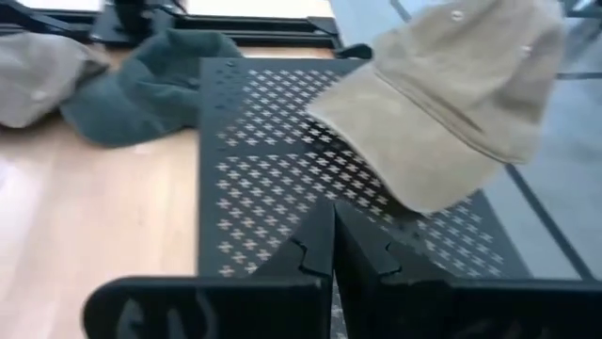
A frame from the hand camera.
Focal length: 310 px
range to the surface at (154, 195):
0.372 metres.
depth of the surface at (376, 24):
2.246 metres.
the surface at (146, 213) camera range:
0.358 metres.
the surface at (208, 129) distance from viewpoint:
0.248 metres.
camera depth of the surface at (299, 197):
0.224 metres.
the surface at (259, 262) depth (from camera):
0.191 metres.
